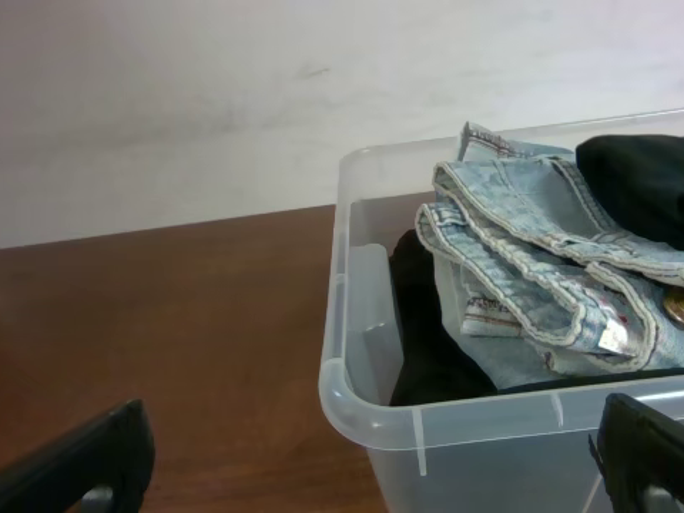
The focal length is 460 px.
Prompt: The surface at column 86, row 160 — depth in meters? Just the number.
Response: 0.623

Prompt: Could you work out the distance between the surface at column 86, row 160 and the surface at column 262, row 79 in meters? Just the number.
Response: 0.259

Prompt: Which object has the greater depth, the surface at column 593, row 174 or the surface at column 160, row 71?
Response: surface at column 160, row 71

